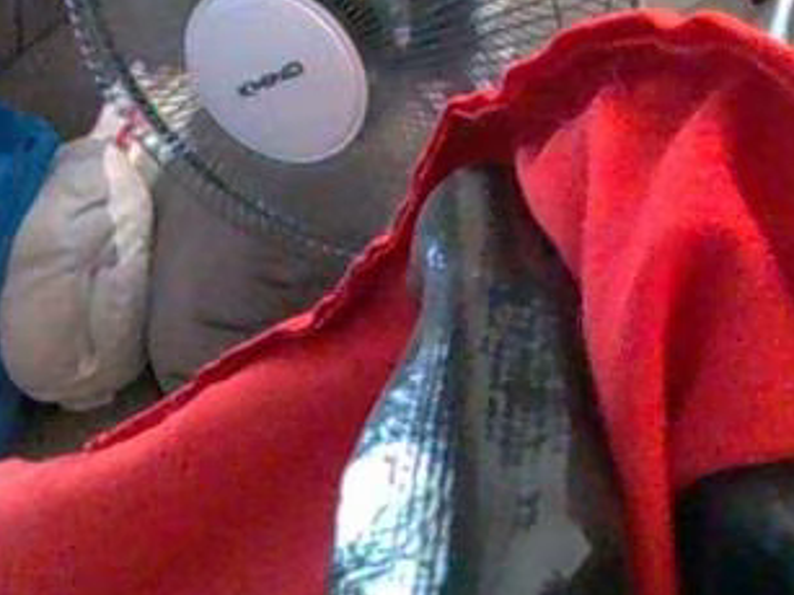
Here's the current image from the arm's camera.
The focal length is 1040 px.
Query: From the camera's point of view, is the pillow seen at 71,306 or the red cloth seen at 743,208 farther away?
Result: pillow
